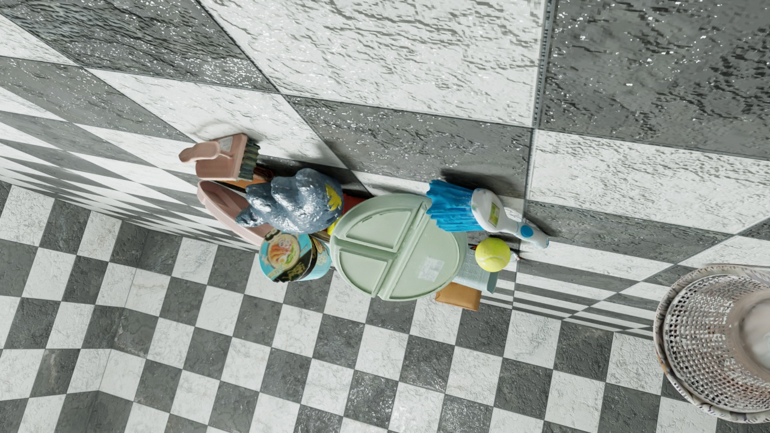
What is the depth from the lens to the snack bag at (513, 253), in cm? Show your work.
Edges: (471, 245), (521, 259)
Actual size parallel to the image plane ≈ 10.7 cm
Apparent size = sqrt((521 - 471)^2 + (259 - 245)^2) = 52 px
Focal length ≈ 550 px
Depth = focal length * actual size / apparent size = 550 * 10.7 / 52 = 113.2 cm
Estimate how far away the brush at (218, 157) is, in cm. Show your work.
Edges: (178, 155), (258, 155)
Actual size parallel to the image plane ≈ 11.4 cm
Apparent size = 258 - 178 = 80 px
Depth = focal length * actual size / apparent size = 550 * 11.4 / 80 = 78.4 cm
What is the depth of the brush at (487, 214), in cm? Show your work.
Edges: (426, 211), (547, 235)
Actual size parallel to the image plane ≈ 18.0 cm
Apparent size = sqrt((547 - 426)^2 + (235 - 211)^2) = 123 px
Depth = focal length * actual size / apparent size = 550 * 18.0 / 123 = 80.5 cm
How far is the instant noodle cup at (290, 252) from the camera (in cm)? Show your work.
Edges: (258, 256), (330, 256)
Actual size parallel to the image plane ≈ 13.9 cm
Apparent size = 330 - 258 = 72 px
Depth = focal length * actual size / apparent size = 550 * 13.9 / 72 = 106.2 cm
